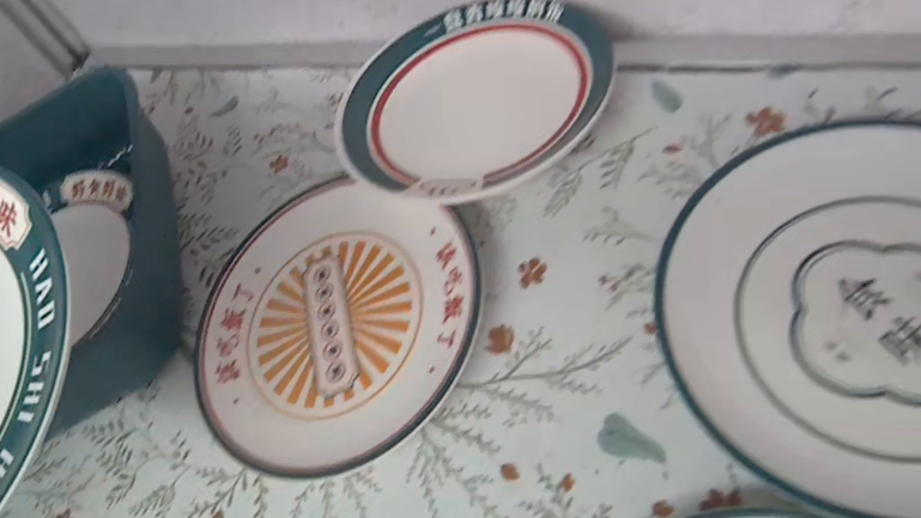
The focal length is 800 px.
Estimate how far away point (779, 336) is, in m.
0.362
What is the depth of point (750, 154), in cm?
40.5
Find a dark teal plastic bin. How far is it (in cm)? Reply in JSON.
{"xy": [88, 126], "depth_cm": 62.8}
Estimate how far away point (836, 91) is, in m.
0.427
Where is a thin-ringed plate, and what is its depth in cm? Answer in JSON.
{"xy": [486, 91], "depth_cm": 52.2}
